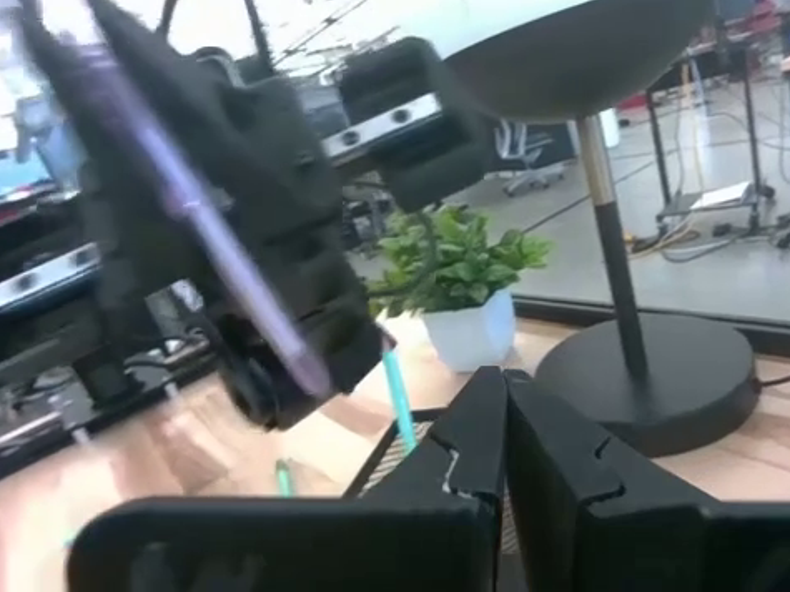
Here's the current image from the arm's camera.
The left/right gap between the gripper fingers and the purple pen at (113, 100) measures 0.094 m to the left.
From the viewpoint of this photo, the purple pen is 0.132 m away.
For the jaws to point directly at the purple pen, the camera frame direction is up.
